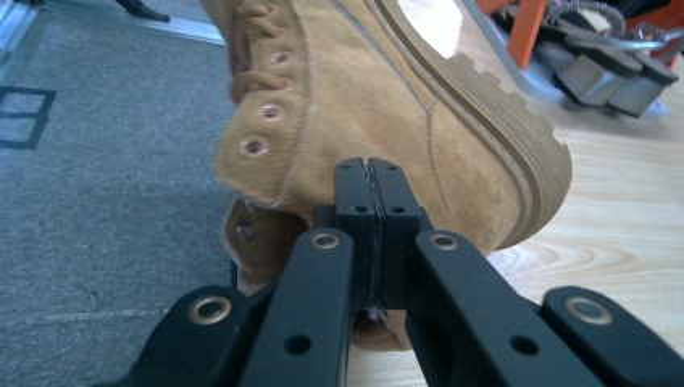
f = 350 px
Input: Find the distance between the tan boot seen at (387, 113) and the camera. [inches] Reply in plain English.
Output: The range from the camera to the tan boot seen at (387, 113) is 6.0 in.
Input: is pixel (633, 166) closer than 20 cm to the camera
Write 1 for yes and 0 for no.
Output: 0
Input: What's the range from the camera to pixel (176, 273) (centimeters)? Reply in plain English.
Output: In camera coordinates, pixel (176, 273) has a depth of 76.6 cm.
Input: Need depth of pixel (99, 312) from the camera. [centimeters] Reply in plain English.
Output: The camera sees pixel (99, 312) at a depth of 68.1 cm.
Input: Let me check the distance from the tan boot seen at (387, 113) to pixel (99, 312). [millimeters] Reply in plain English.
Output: The actual distance between the tan boot seen at (387, 113) and pixel (99, 312) is close to 772 mm.
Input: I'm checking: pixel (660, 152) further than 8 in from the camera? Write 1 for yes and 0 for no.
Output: 1
